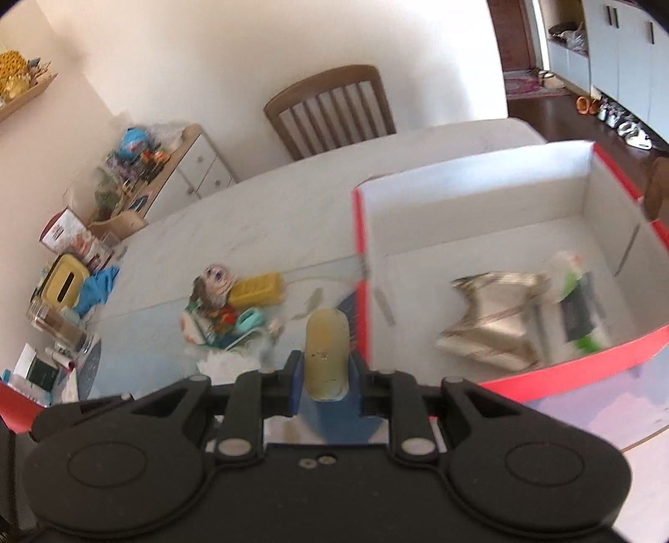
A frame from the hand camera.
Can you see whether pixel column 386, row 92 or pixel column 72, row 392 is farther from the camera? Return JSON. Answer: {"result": "pixel column 386, row 92"}
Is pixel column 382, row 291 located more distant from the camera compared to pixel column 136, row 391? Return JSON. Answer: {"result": false}
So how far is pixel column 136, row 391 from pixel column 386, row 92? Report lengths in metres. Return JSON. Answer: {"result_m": 1.275}
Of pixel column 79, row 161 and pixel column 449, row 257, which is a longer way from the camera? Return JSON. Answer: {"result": "pixel column 79, row 161"}
